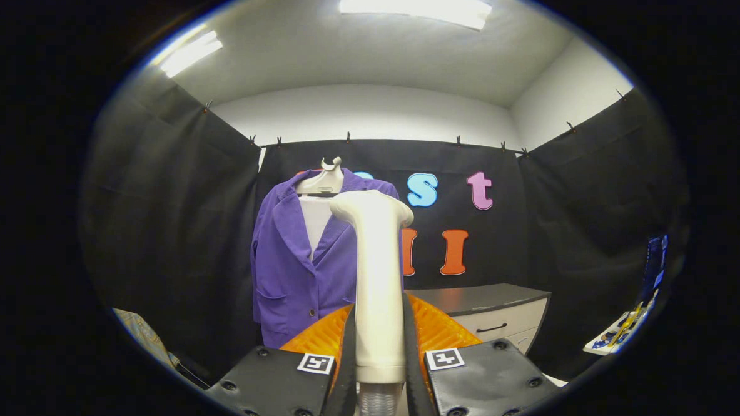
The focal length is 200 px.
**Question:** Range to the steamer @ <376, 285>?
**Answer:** approx. 0.117 metres

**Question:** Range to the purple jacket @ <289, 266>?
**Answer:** approx. 0.524 metres

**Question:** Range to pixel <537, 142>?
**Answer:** approx. 1.590 metres

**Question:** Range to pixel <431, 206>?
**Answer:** approx. 1.255 metres

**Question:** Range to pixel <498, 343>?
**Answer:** approx. 0.054 metres

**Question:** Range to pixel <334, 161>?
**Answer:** approx. 0.651 metres

